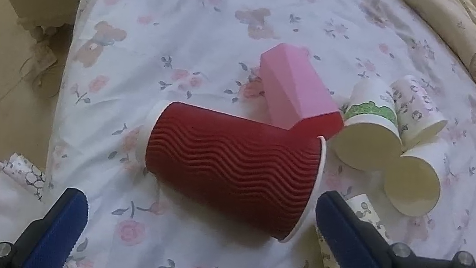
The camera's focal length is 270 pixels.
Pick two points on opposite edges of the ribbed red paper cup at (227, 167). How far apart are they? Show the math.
True span ≈ 6.9 cm
Edge pixels: (216, 209), (241, 118)
Span in pixels = √((241 − 216)² + (209 − 118)²) = 94 px
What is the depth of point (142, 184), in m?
0.22
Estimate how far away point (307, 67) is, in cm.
24.3
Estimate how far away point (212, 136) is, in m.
0.18
